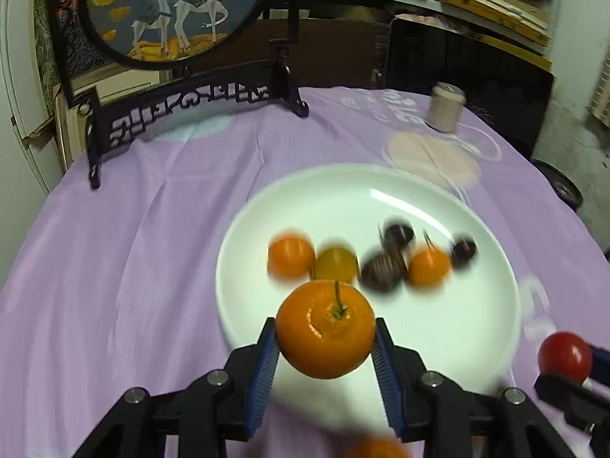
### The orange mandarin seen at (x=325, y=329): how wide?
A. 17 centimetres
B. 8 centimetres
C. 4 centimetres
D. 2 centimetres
C

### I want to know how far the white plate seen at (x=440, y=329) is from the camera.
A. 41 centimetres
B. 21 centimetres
B

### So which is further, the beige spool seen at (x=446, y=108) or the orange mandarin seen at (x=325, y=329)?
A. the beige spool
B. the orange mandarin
A

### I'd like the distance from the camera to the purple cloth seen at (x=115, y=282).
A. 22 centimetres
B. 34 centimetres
A

